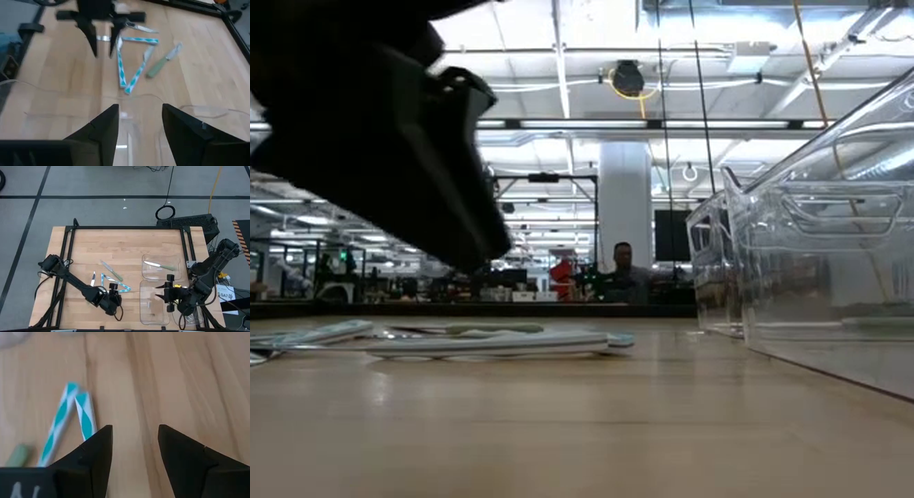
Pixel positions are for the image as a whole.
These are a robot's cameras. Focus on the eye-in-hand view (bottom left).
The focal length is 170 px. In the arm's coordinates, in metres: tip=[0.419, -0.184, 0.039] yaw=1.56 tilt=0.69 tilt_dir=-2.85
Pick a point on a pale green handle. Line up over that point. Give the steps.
Pale green handle: at (17, 456)
Where the gripper would land: (143, 441)
Error right in the picture ≈ -0.131 m
Error up in the picture ≈ -0.012 m
Picture right, in the arm's axes = (cos(yaw), sin(yaw)) = (cos(1.56), sin(1.56)) = (0.011, 1.000)
Picture up, in the arm's axes = (-sin(yaw), cos(yaw)) = (-1.000, 0.011)
Move = error right · picture right + error up · picture up = -0.131 · (0.011, 1.000) + (-0.012) · (-1.000, 0.011) = (0.011, -0.131) m
New position = tip + move = (0.419, -0.184) + (0.011, -0.131) = (0.430, -0.315) m
Length of the move = √(0.011² + (-0.131)²) = 0.131 m
Lined up already (within 0.02 m)? 0.131 ≥ 0.02, so no
